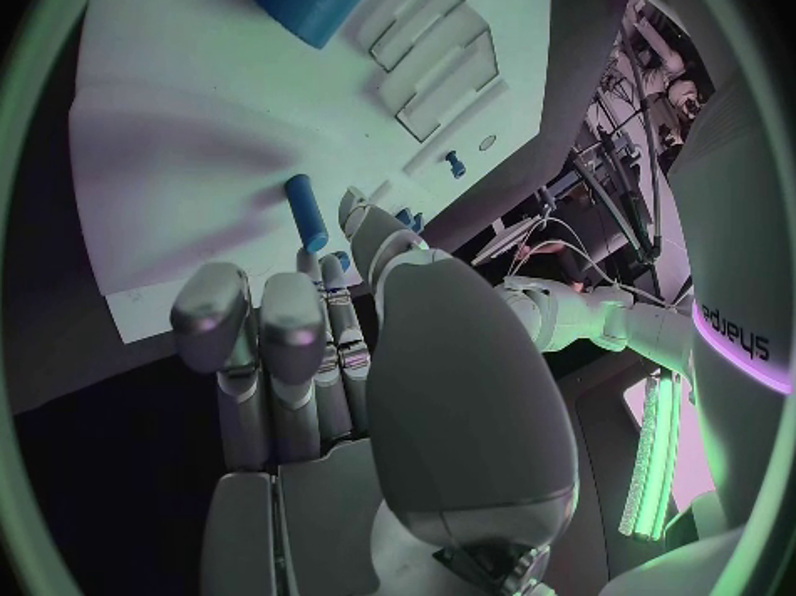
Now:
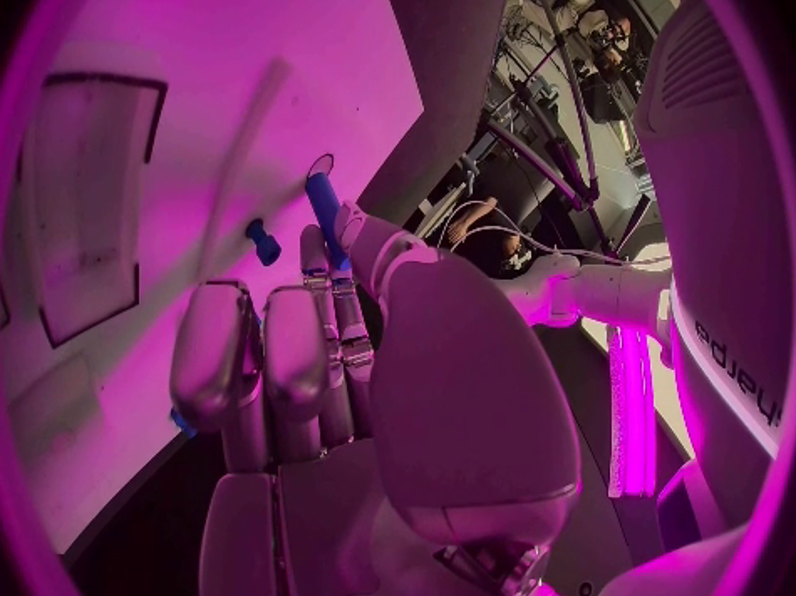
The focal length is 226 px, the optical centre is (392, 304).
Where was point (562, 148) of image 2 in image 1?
[633, 201]
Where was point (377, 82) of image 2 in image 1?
[526, 108]
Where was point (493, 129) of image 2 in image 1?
[578, 169]
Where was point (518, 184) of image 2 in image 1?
[592, 230]
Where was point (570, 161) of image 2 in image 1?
[639, 214]
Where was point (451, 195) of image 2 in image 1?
[525, 223]
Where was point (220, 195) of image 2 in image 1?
[454, 126]
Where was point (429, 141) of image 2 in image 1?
[532, 159]
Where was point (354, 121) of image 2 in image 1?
[509, 125]
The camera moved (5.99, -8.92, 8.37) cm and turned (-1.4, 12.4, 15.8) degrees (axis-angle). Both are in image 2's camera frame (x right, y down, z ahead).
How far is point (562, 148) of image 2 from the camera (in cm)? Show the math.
Same point in image 1: (633, 201)
Lens distortion: too large to triangulate
Depth by eye ≈ 45.4 cm
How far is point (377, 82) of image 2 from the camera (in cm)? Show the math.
Same point in image 1: (526, 108)
Lens distortion: too large to triangulate
Depth by eye ≈ 11.6 cm
